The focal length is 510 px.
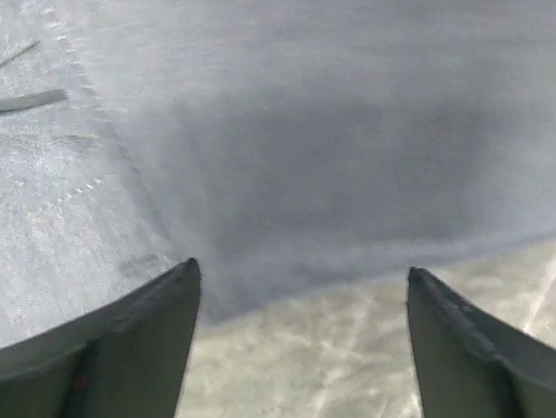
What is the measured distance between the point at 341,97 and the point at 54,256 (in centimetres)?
11.0

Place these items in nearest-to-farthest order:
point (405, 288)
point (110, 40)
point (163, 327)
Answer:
point (163, 327), point (110, 40), point (405, 288)

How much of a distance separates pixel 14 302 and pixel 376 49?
150 millimetres

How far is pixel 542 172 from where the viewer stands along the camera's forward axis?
0.182 metres

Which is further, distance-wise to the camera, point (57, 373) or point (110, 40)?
point (110, 40)

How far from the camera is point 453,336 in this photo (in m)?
0.094

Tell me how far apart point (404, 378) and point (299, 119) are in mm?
128

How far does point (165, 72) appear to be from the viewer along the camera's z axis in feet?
0.506

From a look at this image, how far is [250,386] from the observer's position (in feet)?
0.691

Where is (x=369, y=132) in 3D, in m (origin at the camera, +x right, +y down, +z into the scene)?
(0.031, -0.026, 0.168)

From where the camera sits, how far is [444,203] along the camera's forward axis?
18.3 cm

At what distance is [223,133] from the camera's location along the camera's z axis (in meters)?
0.164

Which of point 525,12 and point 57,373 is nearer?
point 57,373

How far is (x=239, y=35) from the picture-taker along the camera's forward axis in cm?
15.2

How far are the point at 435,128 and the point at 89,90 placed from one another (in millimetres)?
111

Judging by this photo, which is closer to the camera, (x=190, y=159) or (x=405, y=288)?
(x=190, y=159)

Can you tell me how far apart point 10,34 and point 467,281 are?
7.02 inches

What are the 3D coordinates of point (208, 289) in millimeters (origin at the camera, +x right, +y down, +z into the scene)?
(-25, 30, 189)

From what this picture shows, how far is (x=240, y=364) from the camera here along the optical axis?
205mm

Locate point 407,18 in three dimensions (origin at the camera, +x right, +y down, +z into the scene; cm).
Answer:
(4.0, -5.9, 15.4)

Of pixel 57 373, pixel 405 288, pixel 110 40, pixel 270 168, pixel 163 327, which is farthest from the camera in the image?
pixel 405 288

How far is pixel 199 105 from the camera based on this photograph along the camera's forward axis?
15.9cm
